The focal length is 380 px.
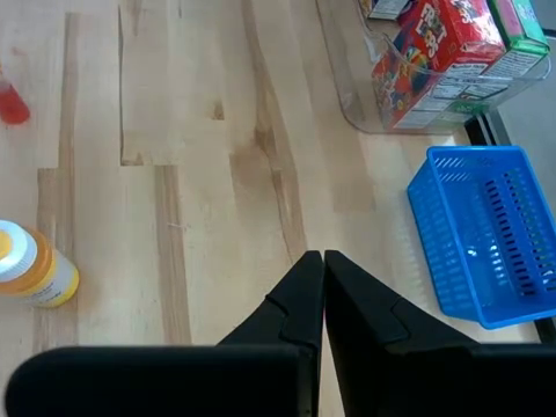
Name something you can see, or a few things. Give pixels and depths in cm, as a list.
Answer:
- honey-coloured bottle [13, 265]: 18.1 cm

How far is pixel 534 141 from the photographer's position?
1710 mm

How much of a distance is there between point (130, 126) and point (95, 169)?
0.154 feet

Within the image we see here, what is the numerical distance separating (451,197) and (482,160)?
47 millimetres

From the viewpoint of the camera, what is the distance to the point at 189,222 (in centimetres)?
30.3

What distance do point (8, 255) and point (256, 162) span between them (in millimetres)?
201

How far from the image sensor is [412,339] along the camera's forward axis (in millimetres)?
58

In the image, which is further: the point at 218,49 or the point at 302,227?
the point at 218,49

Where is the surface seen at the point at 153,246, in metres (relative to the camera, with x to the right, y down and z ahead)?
(-0.094, 0.028, 0.290)

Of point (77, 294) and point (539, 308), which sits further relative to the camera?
point (539, 308)

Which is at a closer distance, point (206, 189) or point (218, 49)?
point (206, 189)

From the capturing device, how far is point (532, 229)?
0.336 metres

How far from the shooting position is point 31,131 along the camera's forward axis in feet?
0.978

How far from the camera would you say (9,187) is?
0.918 feet

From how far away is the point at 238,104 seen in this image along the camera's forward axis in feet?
1.165

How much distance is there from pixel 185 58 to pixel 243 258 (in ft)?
0.653

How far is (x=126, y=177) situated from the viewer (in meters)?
0.304

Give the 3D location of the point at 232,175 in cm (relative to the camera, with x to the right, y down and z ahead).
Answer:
(-3.9, -2.8, 32.7)
